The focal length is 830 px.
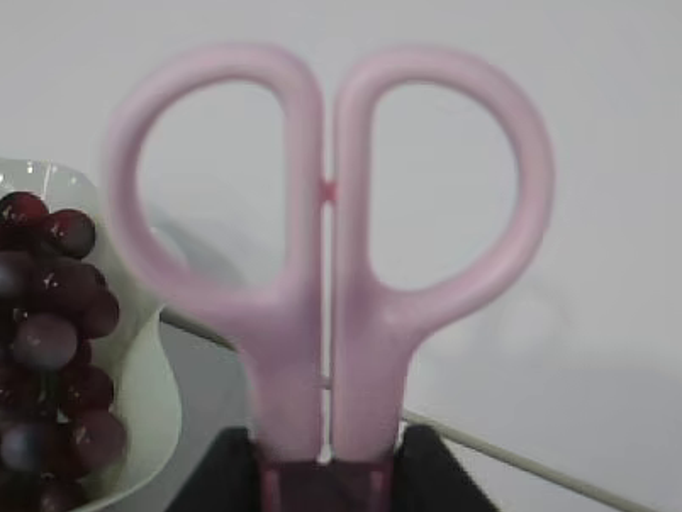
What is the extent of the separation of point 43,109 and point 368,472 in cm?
39.5

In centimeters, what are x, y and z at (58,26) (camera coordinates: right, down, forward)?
(-17.2, -14.0, 51.0)

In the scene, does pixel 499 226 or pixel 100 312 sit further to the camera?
pixel 499 226

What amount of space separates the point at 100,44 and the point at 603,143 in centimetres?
29.1

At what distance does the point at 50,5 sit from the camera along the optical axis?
53.0 cm

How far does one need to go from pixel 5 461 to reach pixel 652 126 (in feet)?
0.956

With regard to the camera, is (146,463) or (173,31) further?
(173,31)

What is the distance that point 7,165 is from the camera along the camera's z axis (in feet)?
1.079

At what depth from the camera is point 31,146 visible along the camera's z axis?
430 mm

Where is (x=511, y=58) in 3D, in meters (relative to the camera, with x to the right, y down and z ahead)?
(0.085, -0.098, 0.419)

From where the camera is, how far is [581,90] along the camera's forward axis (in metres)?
0.394

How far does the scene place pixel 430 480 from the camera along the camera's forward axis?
0.322 ft

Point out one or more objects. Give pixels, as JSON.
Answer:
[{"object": "pink scissors", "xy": [326, 241]}]

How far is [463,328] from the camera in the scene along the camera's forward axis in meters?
0.310

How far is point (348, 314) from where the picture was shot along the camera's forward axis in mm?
103

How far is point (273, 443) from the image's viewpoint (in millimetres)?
107

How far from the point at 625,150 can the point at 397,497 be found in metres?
0.291

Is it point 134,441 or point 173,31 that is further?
point 173,31
